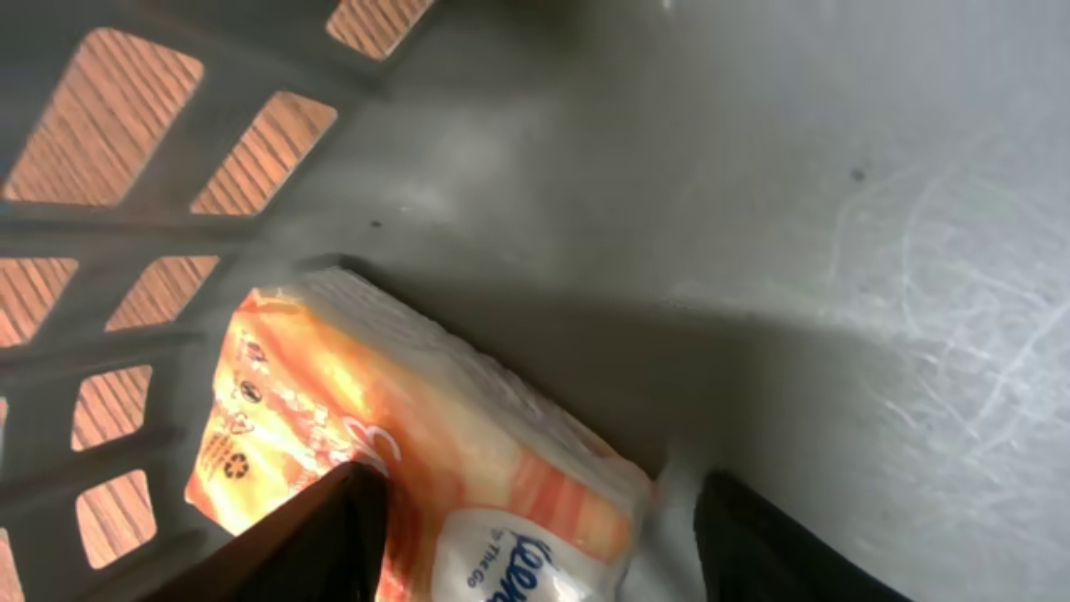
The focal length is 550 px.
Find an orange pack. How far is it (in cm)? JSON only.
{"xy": [351, 383], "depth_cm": 8.2}
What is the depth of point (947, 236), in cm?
7.9
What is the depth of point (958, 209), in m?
0.078
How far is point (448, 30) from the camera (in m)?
0.084
